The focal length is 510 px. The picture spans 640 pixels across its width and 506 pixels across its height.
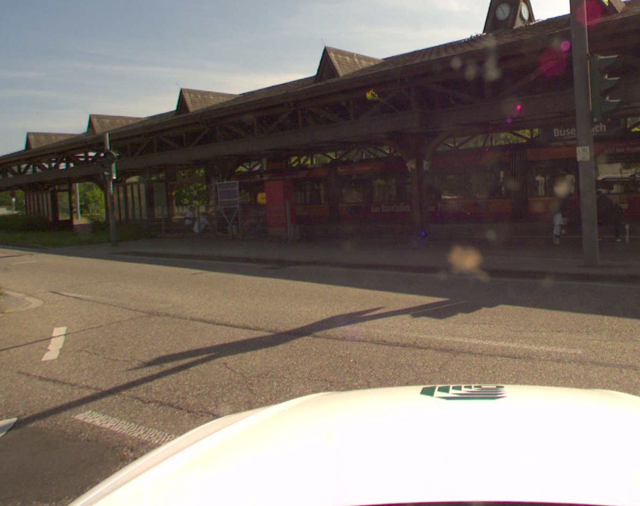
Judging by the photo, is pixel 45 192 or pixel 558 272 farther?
pixel 45 192

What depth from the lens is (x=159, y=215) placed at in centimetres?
2204

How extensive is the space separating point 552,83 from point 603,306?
14432mm

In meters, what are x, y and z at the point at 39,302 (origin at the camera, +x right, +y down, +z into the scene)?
(-4.22, 0.70, 9.75)

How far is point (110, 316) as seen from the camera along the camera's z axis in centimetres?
809

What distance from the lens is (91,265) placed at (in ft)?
49.8

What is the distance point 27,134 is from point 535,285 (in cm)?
4185

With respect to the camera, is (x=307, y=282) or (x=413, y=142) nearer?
(x=307, y=282)

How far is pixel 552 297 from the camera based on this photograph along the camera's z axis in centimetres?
669

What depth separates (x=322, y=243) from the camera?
16.6m

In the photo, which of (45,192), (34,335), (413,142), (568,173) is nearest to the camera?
(34,335)

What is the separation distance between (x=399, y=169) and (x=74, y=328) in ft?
63.5

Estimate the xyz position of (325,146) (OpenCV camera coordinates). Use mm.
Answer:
(240, -3360, 16769)

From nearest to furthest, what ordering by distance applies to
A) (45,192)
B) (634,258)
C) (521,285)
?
(521,285) < (634,258) < (45,192)

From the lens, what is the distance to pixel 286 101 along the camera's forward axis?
17.7m

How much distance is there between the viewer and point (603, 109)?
7531 millimetres

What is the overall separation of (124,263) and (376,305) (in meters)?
9.54

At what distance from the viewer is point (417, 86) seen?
556 inches

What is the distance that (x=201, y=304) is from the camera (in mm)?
8510

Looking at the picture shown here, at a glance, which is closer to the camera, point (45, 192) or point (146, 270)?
point (146, 270)

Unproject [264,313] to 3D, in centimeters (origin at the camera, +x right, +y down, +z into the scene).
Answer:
(-64, 77, 741)

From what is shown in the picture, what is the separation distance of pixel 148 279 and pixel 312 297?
15.7 feet

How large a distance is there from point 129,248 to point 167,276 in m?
8.33
